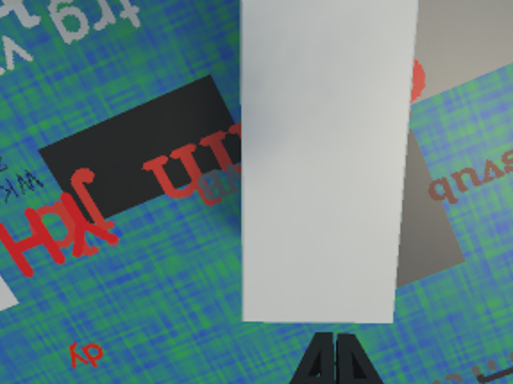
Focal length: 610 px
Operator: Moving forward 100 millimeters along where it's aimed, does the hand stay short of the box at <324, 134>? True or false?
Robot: False.
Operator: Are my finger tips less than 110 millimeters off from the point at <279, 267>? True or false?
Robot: True.
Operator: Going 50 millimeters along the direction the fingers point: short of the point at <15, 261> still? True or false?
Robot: True.
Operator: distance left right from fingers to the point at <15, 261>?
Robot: Left 138 millimeters.
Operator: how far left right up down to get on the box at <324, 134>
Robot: Left 2 millimeters and up 30 millimeters.
